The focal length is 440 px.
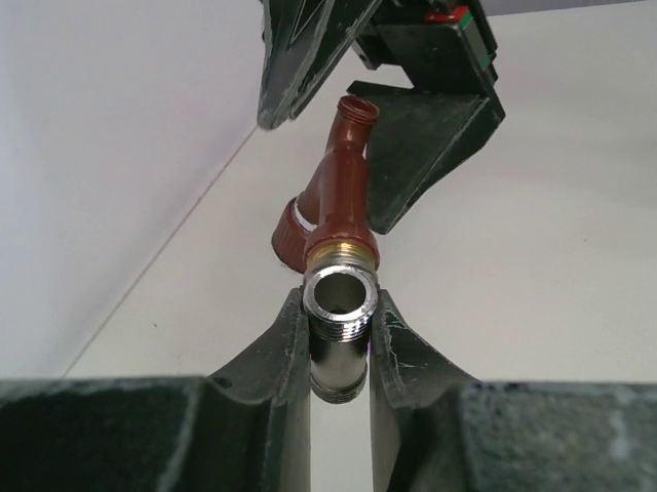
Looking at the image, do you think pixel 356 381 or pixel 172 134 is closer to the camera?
pixel 356 381

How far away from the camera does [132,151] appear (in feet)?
2.202

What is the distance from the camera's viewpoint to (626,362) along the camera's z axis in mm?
331

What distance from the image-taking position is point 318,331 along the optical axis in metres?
0.130

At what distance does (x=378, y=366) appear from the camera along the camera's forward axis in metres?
0.086

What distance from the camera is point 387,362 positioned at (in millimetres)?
85

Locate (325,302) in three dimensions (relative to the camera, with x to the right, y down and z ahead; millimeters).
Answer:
(-1, 18, 135)

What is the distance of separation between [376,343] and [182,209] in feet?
2.312

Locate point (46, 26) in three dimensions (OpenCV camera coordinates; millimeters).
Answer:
(-352, -275, 563)

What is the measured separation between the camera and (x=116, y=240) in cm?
67.6

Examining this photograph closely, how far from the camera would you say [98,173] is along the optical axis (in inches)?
25.18

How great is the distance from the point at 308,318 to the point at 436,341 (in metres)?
0.319

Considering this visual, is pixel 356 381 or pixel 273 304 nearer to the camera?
pixel 356 381

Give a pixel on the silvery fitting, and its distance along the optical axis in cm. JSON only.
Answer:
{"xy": [339, 290], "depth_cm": 13.8}

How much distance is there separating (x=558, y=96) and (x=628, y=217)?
7.73 inches

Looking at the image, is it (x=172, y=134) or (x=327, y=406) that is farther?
(x=172, y=134)

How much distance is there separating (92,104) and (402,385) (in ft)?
2.227

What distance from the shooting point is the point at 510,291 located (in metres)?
0.406
